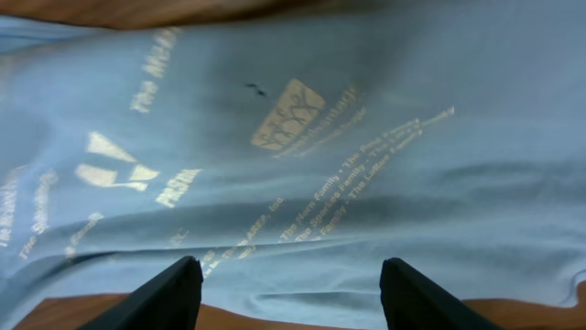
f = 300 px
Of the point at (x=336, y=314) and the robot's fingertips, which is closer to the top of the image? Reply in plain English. The robot's fingertips are closer to the top edge than the point at (x=336, y=314).
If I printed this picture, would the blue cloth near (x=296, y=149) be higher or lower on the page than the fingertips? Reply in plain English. In the picture, the blue cloth near (x=296, y=149) appears higher than the fingertips.
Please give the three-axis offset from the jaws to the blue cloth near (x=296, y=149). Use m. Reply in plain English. Relative to the gripper's fingertips, the blue cloth near (x=296, y=149) is positioned 0.003 meters right, 0.008 meters up and 0.086 meters forward.
